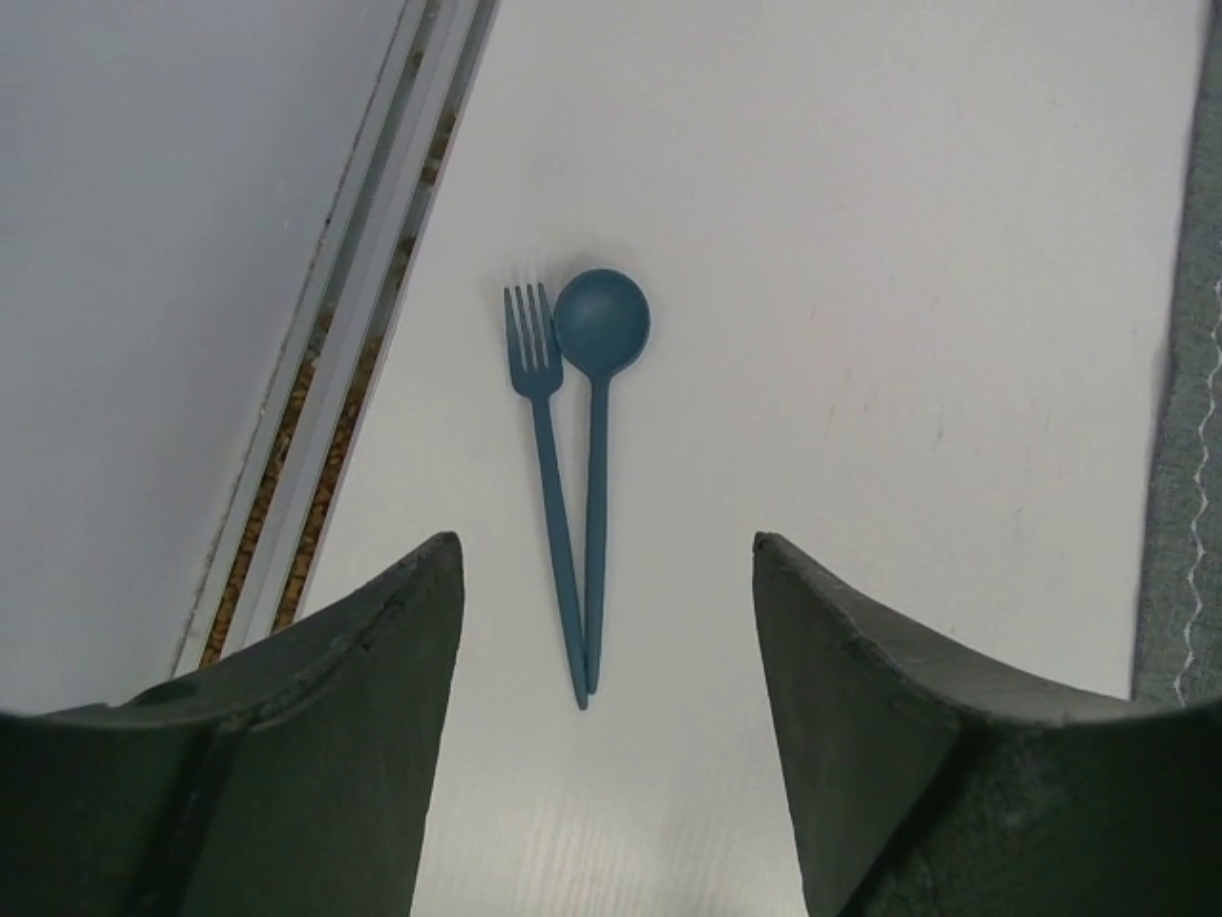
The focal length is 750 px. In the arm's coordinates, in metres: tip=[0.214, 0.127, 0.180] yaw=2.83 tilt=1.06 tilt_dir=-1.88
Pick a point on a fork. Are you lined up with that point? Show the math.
Fork: pixel (537, 367)
Where the gripper would land if lowered straight down: (614, 575)
Gap right in the picture ≈ -0.033 m
Gap up in the picture ≈ 0.090 m
Picture right, in the arm's axes = (cos(yaw), sin(yaw)) = (cos(2.83), sin(2.83)) = (-0.952, 0.307)
Picture up, in the arm's axes = (-sin(yaw), cos(yaw)) = (-0.307, -0.952)
Move = gap right × picture right + gap up × picture up = -0.033 × (-0.952, 0.307) + 0.090 × (-0.307, -0.952) = (0.004, -0.096) m
Goal = tip + move = (0.214, 0.127) + (0.004, -0.096) = (0.218, 0.031) m
Length of the move = √(0.004² + (-0.096)²) = 0.096 m
Lined up (within 0.02 m)? 0.096 ≥ 0.02, so no
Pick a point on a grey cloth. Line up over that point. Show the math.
Grey cloth: pixel (1177, 660)
Where the gripper would land if lowered straight down: (614, 575)
Gap right in the picture ≈ 0.240 m
Gap up in the picture ≈ -0.037 m
Picture right, in the arm's axes = (cos(yaw), sin(yaw)) = (cos(2.83), sin(2.83)) = (-0.952, 0.307)
Picture up, in the arm's axes = (-sin(yaw), cos(yaw)) = (-0.307, -0.952)
Move = gap right × picture right + gap up × picture up = 0.240 × (-0.952, 0.307) + (-0.037) × (-0.307, -0.952) = (-0.217, 0.109) m
Goal = tip + move = (0.214, 0.127) + (-0.217, 0.109) = (-0.003, 0.236) m
Length of the move = √((-0.217)² + 0.109²) = 0.243 m
Lined up to begin with (within 0.02 m)? 0.243 ≥ 0.02, so no
